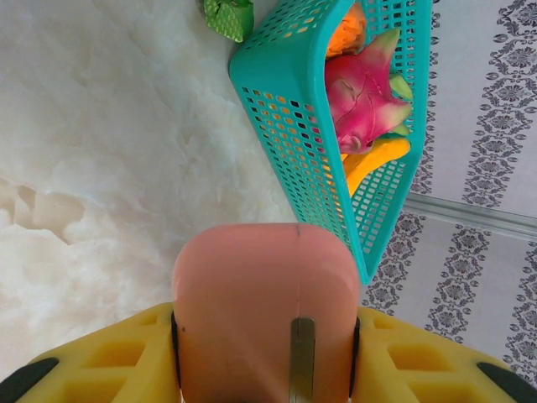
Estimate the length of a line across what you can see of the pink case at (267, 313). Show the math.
Real size ≈ 4.1 cm
Endpoints: (174, 313), (356, 313)
Size in the image = 356 - 174 = 182 px
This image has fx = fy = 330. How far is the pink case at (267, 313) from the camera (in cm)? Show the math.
Distance = focal length * real size / size in the image = 330 * 4.1 / 182 = 7.4 cm
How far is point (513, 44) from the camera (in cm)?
40.6
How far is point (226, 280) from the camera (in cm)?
7.0
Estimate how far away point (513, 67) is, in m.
0.431
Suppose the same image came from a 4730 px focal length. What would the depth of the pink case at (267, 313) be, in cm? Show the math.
Distance = focal length * real size / size in the image = 4730 * 4.1 / 182 = 106.6 cm
